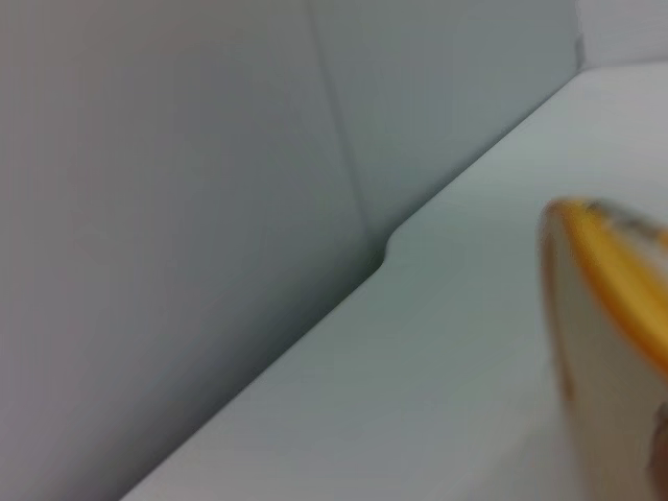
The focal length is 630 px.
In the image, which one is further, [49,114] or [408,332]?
[408,332]

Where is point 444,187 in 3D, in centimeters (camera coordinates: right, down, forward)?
(10.7, -6.1, 58.3)

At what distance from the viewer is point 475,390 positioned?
330mm

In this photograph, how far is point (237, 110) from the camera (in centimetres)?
41.1

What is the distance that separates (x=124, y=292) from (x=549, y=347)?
239mm

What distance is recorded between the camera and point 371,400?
1.137ft

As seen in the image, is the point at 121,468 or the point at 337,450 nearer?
the point at 337,450

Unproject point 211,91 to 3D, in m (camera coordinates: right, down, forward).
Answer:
(-0.072, -0.101, 0.395)

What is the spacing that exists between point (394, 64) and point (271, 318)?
0.753ft

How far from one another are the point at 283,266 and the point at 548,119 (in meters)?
0.347

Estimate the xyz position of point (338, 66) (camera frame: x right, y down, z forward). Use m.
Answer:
(0.009, -0.139, 0.471)

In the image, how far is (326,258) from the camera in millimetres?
485

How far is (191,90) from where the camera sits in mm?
385

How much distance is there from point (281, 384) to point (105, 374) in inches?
3.97

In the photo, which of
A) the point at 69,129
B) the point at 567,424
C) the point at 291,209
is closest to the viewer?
the point at 567,424

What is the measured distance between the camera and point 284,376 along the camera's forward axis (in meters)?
0.389

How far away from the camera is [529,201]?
0.497 meters

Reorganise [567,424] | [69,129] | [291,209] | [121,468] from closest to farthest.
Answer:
1. [567,424]
2. [69,129]
3. [121,468]
4. [291,209]

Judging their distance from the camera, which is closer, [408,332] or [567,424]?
[567,424]

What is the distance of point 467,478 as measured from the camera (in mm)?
283

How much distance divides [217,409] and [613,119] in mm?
440

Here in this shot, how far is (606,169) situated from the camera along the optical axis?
1.663ft

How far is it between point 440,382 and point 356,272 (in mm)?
180
